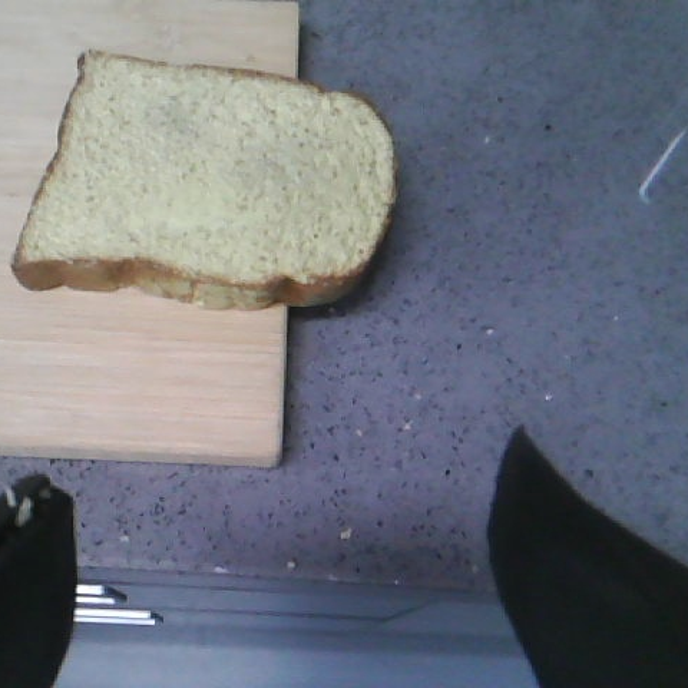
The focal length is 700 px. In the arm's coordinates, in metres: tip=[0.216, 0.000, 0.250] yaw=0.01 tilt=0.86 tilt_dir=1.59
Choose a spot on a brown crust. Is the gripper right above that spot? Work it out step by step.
Brown crust: pixel (82, 273)
Where the gripper would land: (285, 622)
Offset right in the image ≈ -0.076 m
Offset up in the image ≈ 0.122 m
Image right, in the arm's axes = (cos(yaw), sin(yaw)) = (cos(0.01), sin(0.01)) = (1.000, 0.010)
Image up, in the arm's axes = (-sin(yaw), cos(yaw)) = (-0.010, 1.000)
Move = offset right × image right + offset up × image up = -0.076 × (1.000, 0.010) + 0.122 × (-0.010, 1.000) = (-0.077, 0.121) m
Goal = tip + move = (0.216, 0.000) + (-0.077, 0.121) = (0.139, 0.121) m
Distance to move = √((-0.077)² + 0.121²) = 0.143 m
Lined up (within 0.02 m)? 0.143 ≥ 0.02, so no
